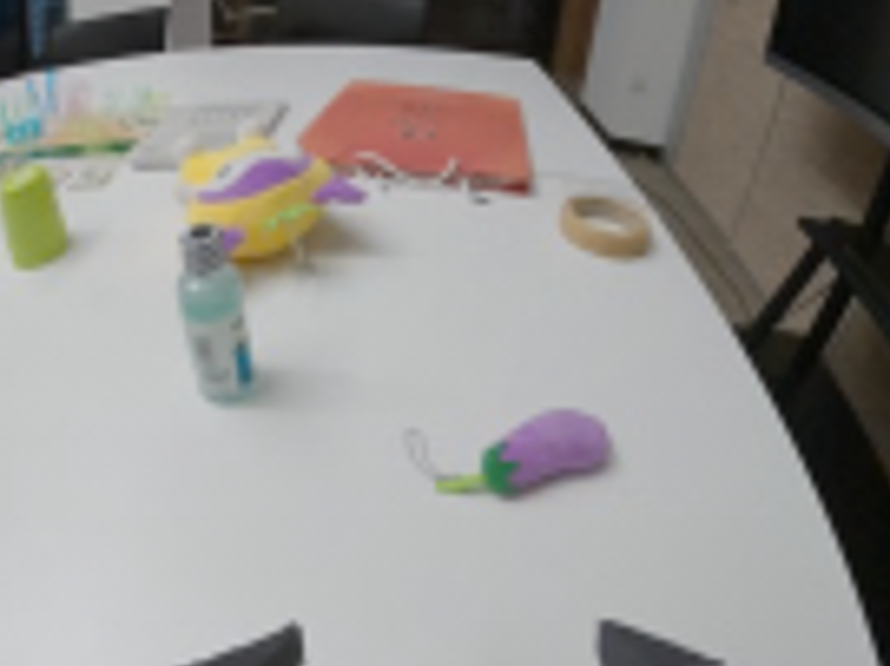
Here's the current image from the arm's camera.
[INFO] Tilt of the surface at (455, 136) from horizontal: 1 deg
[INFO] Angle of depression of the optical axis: 39 deg
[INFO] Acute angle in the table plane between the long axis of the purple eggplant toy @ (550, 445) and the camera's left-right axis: 24 deg
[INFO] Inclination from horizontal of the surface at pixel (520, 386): 0 deg
